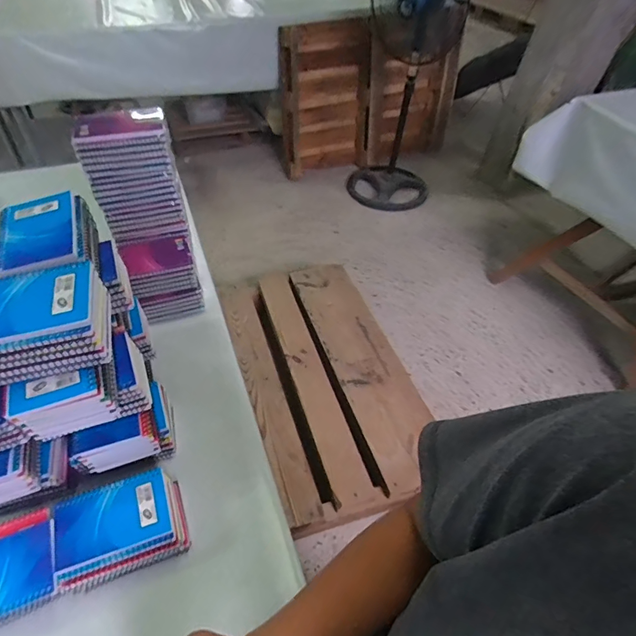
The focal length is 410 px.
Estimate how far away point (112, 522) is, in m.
0.475
